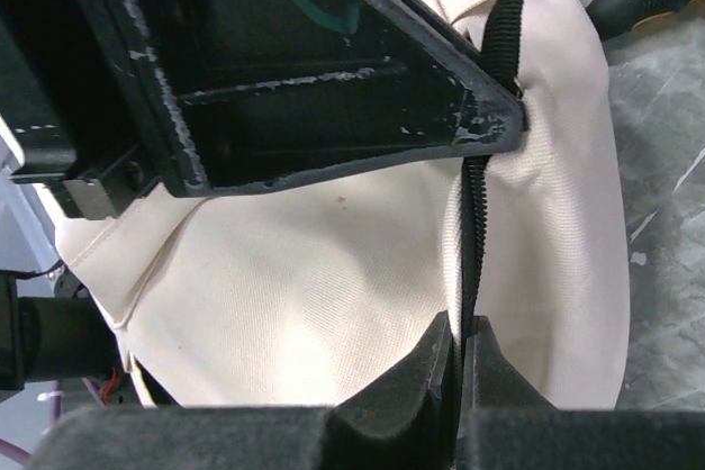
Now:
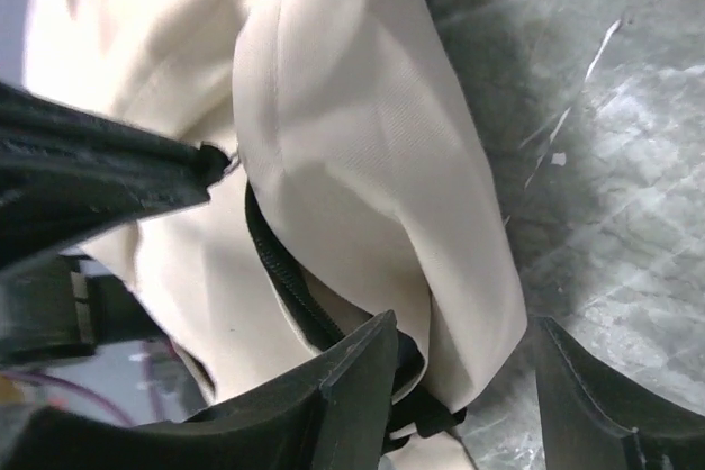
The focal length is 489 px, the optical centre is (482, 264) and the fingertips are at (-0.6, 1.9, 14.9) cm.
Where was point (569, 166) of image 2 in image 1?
[649, 267]
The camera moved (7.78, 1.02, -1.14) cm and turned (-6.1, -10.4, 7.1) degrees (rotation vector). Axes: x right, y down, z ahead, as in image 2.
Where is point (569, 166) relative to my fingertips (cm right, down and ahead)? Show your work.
In image 1: (649, 267)
Lens distortion: small
Corrected for the turn = (649, 267) rotated by (6.1, 10.4, -7.1) degrees = (753, 184)
Shift in x = 753 - 569 = 184 px
Pixels from centre = 753 - 482 = 271 px
Depth = (focal length * move right - pixels from centre * move ahead) / shift = (489 * 7.78 - 271 * (-1.14)) / 184 = (3804.42 - (-308.94)) / 184 = 4113.36 / 184 = 22.4 cm
Right of the camera = (x - centre x) * depth / focal length = (569 - 482) * 22.4 / 489 = 4.0 cm
Down from the camera = (y - centre y) * depth / focal length = (166 - 264) * 22.4 / 489 = -4.5 cm
From the fingertips = (right, down, depth) - fingertips = (4.0, -4.5, 22.4) - (-0.6, 1.9, 14.9) = (4.6, -6.4, 7.5) cm
Between the fingers? no
